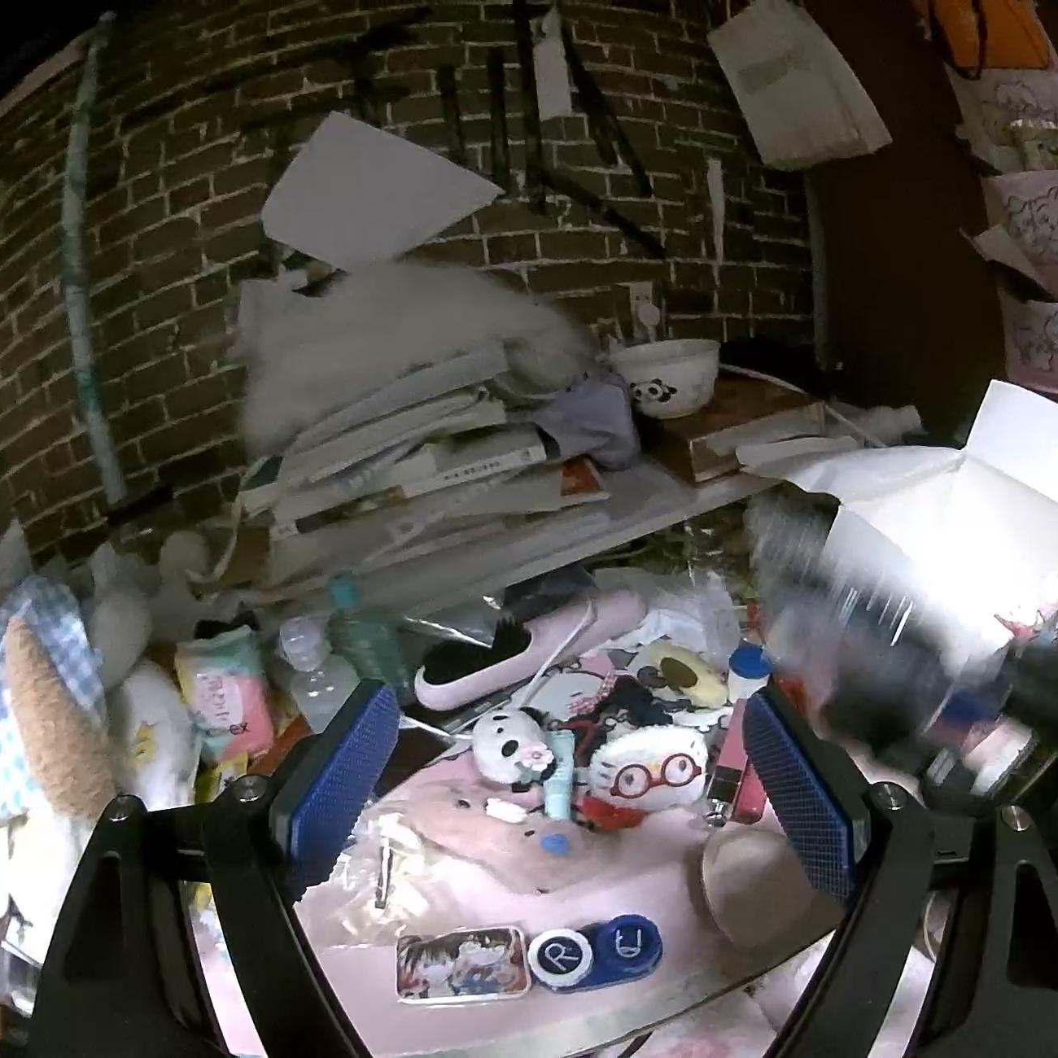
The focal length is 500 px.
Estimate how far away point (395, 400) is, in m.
0.410
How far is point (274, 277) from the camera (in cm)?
50.4
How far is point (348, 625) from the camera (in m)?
0.330
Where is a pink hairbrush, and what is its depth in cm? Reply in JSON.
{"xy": [458, 674], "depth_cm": 35.1}
